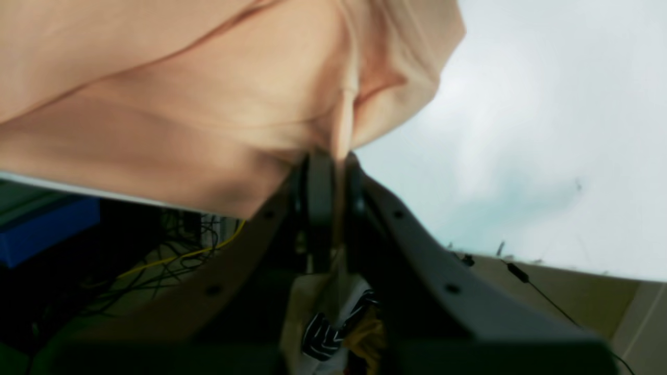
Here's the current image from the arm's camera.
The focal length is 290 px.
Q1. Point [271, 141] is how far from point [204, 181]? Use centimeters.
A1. around 3.4 centimeters

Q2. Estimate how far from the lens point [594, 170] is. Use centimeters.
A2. around 13.8 centimeters

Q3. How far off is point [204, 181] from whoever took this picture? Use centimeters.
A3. around 12.5 centimeters

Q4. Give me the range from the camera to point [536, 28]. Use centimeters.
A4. around 11.6 centimeters

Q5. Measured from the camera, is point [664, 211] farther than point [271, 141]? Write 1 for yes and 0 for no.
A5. 1

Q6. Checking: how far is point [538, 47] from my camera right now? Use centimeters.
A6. around 11.8 centimeters

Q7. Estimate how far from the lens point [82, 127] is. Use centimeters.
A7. around 11.7 centimeters

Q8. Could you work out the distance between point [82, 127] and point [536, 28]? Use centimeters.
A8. around 19.2 centimeters

